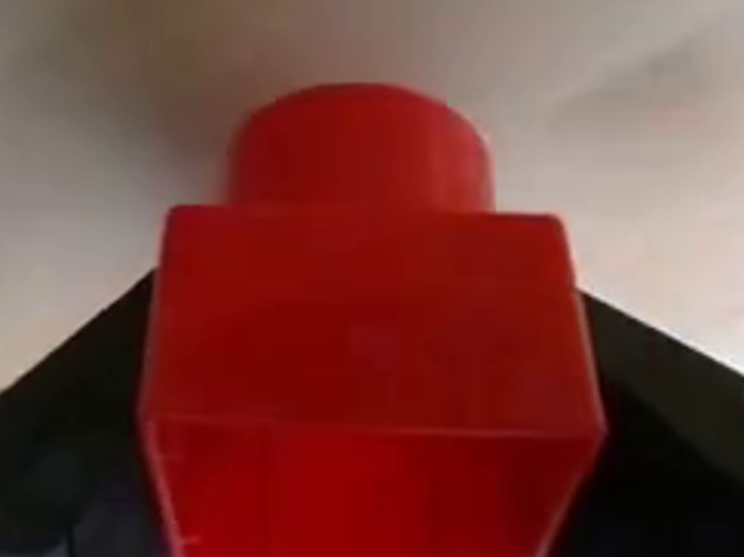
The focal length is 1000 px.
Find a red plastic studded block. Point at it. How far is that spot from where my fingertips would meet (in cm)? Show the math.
Where the fingertips would meet: at (333, 311), depth ≈ 10.9 cm
Red plastic studded block: at (368, 384), depth ≈ 7.0 cm
Forward = object depth − fingertip depth = 7.0 − 10.9 = -3.9 cm
Right of the fingertips ≈ -0.1 cm
Down from the fingertips ≈ -0.1 cm
Straight-line distance = √(forward² + right² + down²) = √((-3.9)² + (-0.1)² + (-0.1)²) = 3.9 cm
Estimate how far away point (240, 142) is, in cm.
9.8
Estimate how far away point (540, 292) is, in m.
0.075
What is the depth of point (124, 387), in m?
0.076
